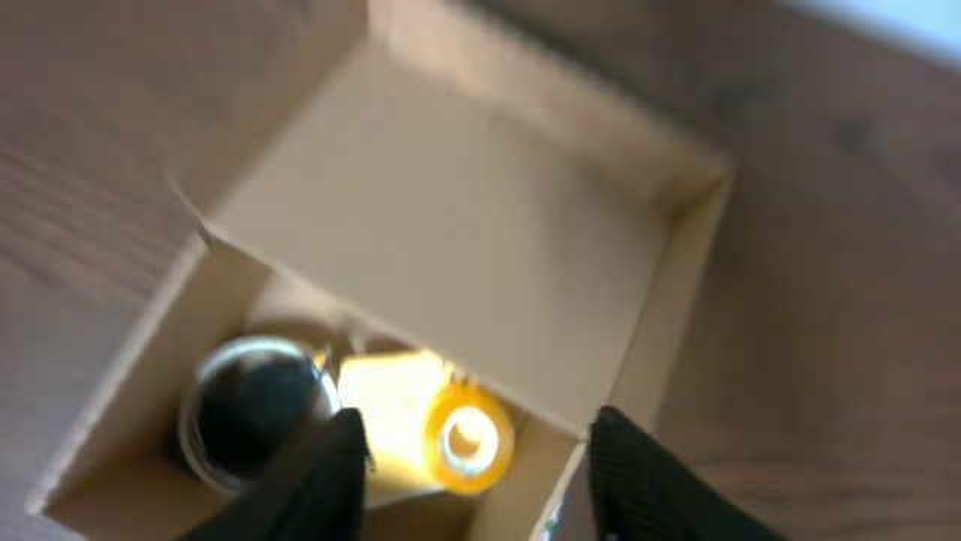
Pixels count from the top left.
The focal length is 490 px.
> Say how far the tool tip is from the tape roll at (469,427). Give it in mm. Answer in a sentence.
Measured at the fingertips, my distance to the tape roll at (469,427) is 187 mm.
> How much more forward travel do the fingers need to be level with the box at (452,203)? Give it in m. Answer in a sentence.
The forward offset of the box at (452,203) from the gripper's fingertips along the gripper's pointing direction is 0.154 m.
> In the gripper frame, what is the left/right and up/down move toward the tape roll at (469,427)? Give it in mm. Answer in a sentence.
In the gripper's frame, pointing the fingers straight at the tape roll at (469,427) calls for a shift of 5 mm left and 124 mm down.
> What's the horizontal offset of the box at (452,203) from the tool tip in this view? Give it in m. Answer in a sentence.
Laterally, the box at (452,203) lies away from the gripper tips by 0.012 m left.
